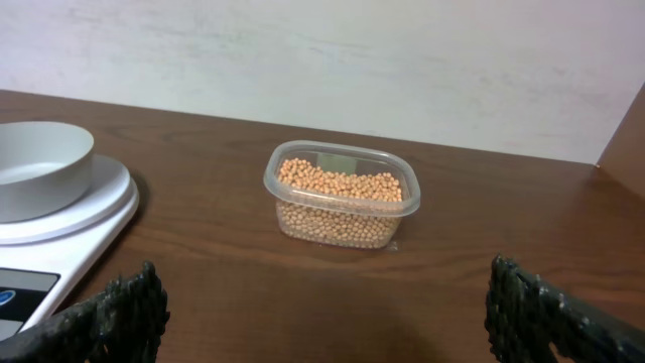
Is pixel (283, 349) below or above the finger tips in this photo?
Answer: Pixel (283, 349) appears below the finger tips in the photo.
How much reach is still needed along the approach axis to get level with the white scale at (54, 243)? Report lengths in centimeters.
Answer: Looks like 15.8 cm.
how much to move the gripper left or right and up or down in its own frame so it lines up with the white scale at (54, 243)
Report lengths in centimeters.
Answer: The gripper should go 22.9 cm to the left and 9.4 cm down.
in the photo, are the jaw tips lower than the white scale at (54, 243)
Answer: Yes.
